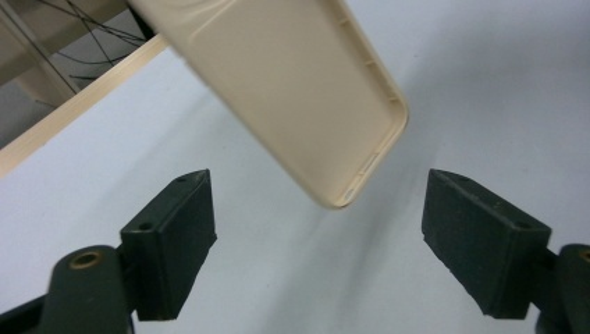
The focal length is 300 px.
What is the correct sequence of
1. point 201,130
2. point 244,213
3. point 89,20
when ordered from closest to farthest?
point 244,213, point 201,130, point 89,20

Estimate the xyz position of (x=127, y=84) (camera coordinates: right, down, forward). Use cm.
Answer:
(-21.9, -10.9, 39.2)

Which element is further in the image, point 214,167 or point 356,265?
point 214,167

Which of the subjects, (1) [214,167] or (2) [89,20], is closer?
(1) [214,167]

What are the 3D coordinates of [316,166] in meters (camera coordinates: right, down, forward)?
(0.012, -0.001, 0.161)

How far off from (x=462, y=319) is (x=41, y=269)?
0.294 meters

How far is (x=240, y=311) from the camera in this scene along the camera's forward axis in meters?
0.186

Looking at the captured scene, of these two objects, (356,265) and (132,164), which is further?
(132,164)

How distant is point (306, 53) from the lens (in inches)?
6.35

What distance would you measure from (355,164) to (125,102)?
31.4 cm

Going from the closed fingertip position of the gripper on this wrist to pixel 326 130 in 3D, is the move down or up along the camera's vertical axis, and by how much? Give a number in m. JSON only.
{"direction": "up", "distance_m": 0.028}

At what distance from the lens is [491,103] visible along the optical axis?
10.51 inches

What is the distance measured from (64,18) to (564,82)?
5.788 feet

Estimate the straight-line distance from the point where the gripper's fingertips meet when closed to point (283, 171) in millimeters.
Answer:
142

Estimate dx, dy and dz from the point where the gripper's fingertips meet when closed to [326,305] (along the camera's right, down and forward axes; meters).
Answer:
(0.010, 0.076, 0.068)

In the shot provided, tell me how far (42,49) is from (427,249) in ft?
5.677

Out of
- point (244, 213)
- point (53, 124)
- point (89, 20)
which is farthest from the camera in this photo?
point (89, 20)

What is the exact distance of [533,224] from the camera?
67 millimetres

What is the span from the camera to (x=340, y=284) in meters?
0.188

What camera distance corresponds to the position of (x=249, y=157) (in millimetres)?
271

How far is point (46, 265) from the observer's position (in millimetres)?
231

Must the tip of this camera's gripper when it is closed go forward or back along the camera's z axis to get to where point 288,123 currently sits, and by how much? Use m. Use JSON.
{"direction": "forward", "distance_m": 0.041}

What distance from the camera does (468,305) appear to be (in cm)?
16.9

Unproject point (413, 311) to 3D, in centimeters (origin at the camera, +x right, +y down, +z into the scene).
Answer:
(6.8, 8.2, 17.2)

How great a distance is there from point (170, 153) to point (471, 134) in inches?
10.62

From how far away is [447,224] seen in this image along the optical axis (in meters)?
0.089

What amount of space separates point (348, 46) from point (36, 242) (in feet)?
0.940
